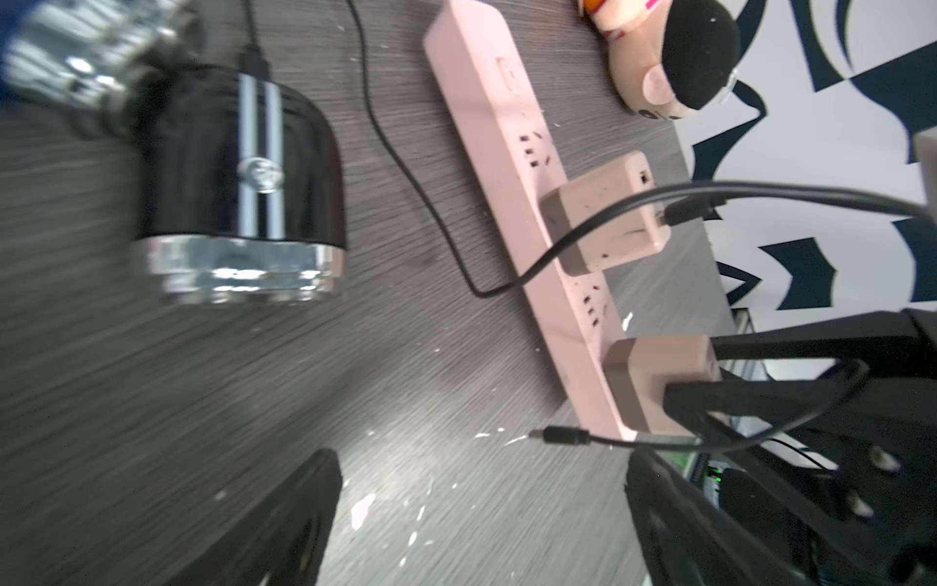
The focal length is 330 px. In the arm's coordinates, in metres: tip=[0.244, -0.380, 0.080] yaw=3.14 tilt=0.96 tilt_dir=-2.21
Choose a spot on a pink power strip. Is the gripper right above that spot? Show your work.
Pink power strip: at (470, 47)
Spot straight below the gripper: (384, 436)
Gap right in the image ≈ 0.012 m
Gap up in the image ≈ 0.166 m
Image right, in the arm's axes = (cos(yaw), sin(yaw)) = (cos(3.14), sin(3.14)) = (-1.000, 0.002)
Image up, in the arm's axes = (-sin(yaw), cos(yaw)) = (-0.002, -1.000)
Move = gap right · image right + gap up · image up = 0.012 · (-1.000, 0.002) + 0.166 · (-0.002, -1.000) = (-0.012, -0.166) m
Goal = tip + move = (0.244, -0.380) + (-0.012, -0.166) = (0.232, -0.546) m
Distance to move = √((-0.012)² + (-0.166)²) = 0.166 m
Lined up (within 0.02 m)? 0.166 ≥ 0.02, so no
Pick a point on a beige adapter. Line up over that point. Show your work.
Beige adapter: at (632, 237)
Spot straight below the gripper: (384, 436)
Gap right in the image ≈ 0.073 m
Gap up in the image ≈ 0.079 m
Image right, in the arm's axes = (cos(yaw), sin(yaw)) = (cos(3.14), sin(3.14)) = (-1.000, 0.002)
Image up, in the arm's axes = (-sin(yaw), cos(yaw)) = (-0.002, -1.000)
Move = gap right · image right + gap up · image up = 0.073 · (-1.000, 0.002) + 0.079 · (-0.002, -1.000) = (-0.073, -0.079) m
Goal = tip + move = (0.244, -0.380) + (-0.073, -0.079) = (0.171, -0.459) m
Distance to move = √((-0.073)² + (-0.079)²) = 0.108 m
Already lined up (within 0.02 m)? 0.108 ≥ 0.02, so no
